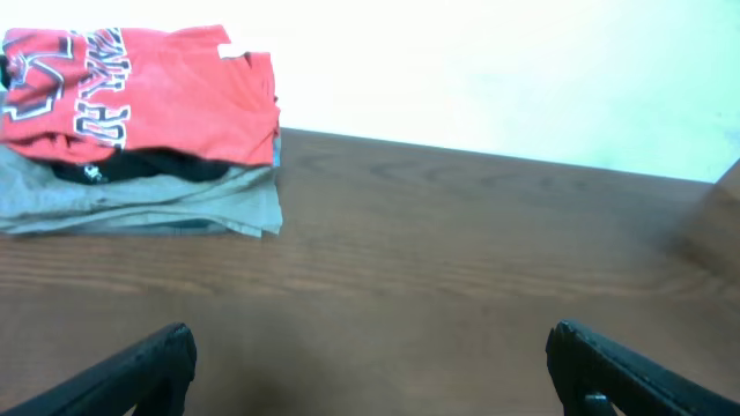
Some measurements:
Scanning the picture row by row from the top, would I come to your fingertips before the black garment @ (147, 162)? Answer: No.
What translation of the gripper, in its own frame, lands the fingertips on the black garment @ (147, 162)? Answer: Left: 0.226 m; down: 0.051 m; forward: 0.284 m.
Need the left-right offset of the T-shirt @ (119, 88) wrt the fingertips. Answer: Left: 0.246 m.
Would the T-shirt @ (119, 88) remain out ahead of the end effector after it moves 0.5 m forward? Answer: No.
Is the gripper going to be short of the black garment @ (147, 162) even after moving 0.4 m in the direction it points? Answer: No.
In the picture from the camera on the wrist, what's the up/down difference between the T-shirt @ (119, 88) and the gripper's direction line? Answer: Up: 0.018 m.
